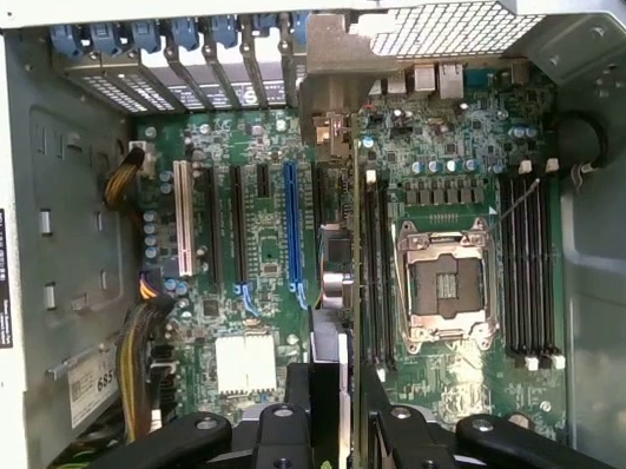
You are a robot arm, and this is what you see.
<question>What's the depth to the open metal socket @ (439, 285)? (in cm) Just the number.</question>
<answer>35.8</answer>
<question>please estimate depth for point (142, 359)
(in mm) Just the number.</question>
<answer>277</answer>
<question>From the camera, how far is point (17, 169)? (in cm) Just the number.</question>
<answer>21.3</answer>
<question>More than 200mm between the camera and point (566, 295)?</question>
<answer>Yes</answer>
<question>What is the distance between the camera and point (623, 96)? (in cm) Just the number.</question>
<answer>28.9</answer>
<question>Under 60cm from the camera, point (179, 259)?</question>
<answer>Yes</answer>
